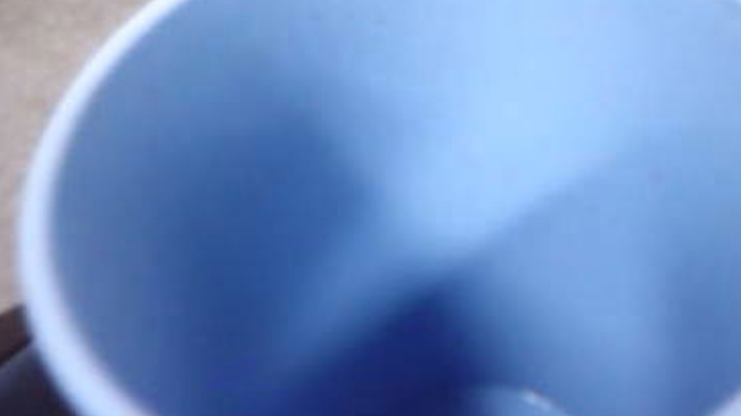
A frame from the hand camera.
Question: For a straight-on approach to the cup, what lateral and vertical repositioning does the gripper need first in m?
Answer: That's 0.003 m left and 0.000 m up.

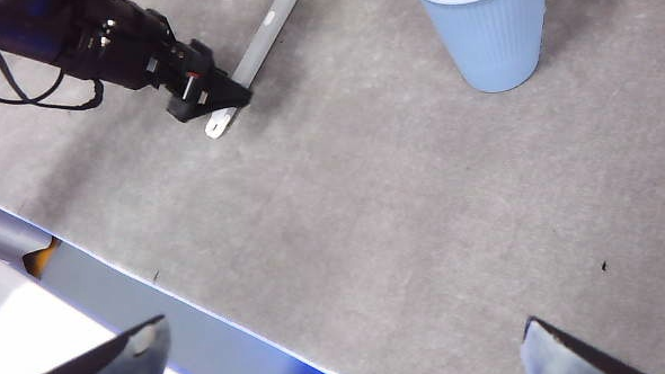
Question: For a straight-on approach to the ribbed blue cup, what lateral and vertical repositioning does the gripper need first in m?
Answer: That's 0.075 m right and 0.086 m up.

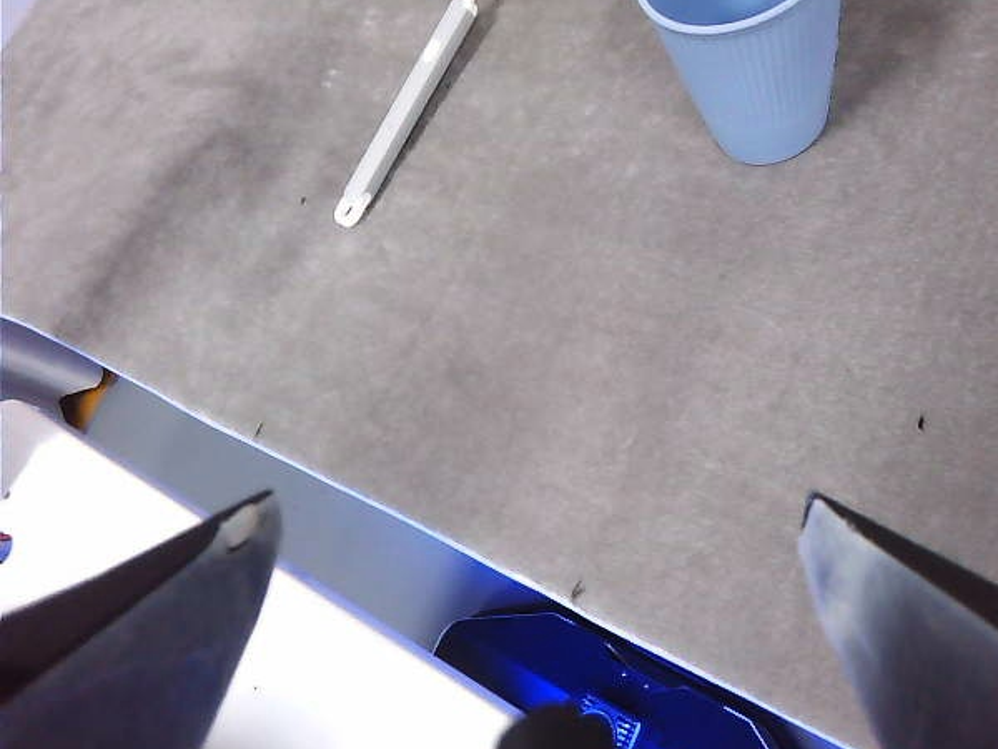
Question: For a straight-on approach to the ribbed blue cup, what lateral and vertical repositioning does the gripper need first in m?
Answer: That's 0.077 m right and 0.086 m up.

